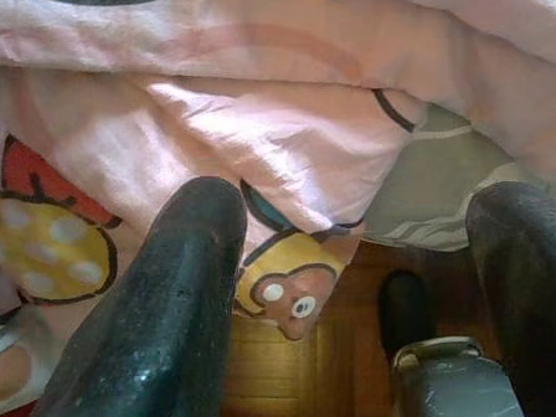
### What's the distance to the point at <344, 169> from the camera position?
233 mm

### which is deeper the point at <420, 153> or the point at <159, 266>
the point at <420, 153>

### Could you estimate how far the point at <309, 62> is from the camera?
218 mm

### Could you estimate how far the point at <408, 179> is from the camera?
269 mm

### What's the depth to the point at <26, 189>?
250 mm

### distance from camera to the point at <452, 173>?
265 mm

